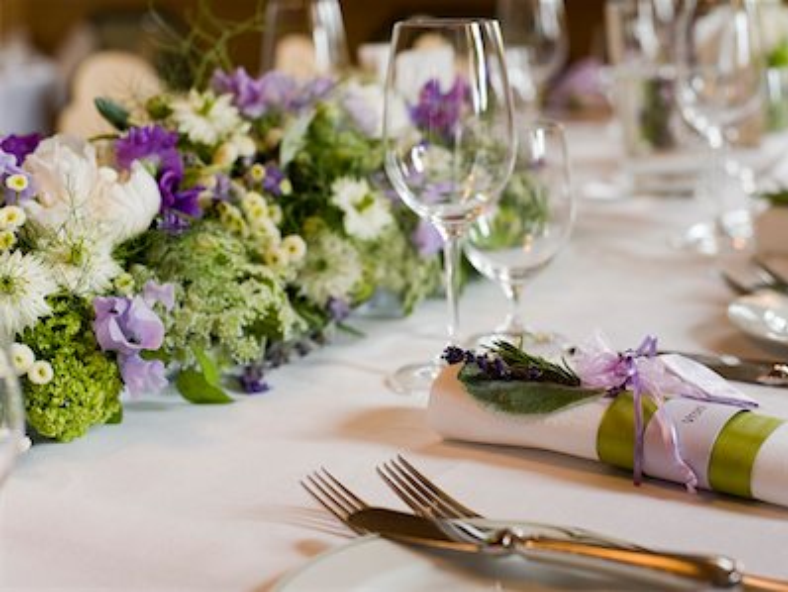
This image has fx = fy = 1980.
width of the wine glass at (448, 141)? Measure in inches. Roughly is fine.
3

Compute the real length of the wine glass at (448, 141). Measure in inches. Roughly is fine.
8

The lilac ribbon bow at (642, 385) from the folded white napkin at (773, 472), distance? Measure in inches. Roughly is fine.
4

